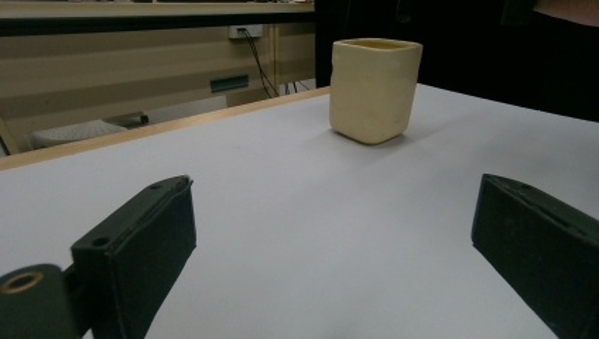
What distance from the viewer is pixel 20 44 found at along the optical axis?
1.02 metres

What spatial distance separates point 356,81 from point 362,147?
76 mm

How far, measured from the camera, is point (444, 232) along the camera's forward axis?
0.23 meters

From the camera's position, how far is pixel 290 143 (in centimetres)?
37.1

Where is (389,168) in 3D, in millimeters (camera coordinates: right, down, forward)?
(92, -1, 318)

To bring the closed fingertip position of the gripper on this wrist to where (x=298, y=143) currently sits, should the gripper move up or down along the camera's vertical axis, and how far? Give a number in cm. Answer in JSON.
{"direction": "up", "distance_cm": 3.9}

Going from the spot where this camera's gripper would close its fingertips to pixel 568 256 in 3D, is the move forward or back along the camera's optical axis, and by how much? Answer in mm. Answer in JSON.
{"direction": "back", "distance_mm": 48}

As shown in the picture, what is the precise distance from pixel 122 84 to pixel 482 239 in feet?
4.78

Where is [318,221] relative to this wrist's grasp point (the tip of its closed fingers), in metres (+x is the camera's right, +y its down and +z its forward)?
(0.005, 0.033, 0.131)

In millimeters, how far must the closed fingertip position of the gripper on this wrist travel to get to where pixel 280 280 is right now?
103

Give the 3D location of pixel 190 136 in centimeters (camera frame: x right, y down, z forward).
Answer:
(-13.9, -4.2, 38.7)

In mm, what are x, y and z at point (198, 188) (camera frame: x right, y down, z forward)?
(-94, 17, 283)

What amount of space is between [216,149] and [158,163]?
0.06 meters

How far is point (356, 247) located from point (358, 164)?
4.93 inches

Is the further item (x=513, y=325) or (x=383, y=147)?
(x=383, y=147)

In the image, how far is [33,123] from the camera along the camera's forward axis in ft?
3.72

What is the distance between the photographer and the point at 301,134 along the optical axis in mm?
394

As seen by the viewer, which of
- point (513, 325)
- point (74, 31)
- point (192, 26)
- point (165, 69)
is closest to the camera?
point (513, 325)

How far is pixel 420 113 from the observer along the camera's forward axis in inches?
18.54

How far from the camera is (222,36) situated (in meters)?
1.42

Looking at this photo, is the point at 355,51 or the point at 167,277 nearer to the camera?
the point at 167,277

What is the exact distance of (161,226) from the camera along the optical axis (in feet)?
0.25

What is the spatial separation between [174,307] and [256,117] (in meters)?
0.31

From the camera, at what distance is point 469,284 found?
191mm

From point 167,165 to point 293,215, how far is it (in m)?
0.15

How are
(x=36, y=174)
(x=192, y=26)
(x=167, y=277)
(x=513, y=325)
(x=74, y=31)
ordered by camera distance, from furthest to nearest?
1. (x=192, y=26)
2. (x=74, y=31)
3. (x=36, y=174)
4. (x=513, y=325)
5. (x=167, y=277)
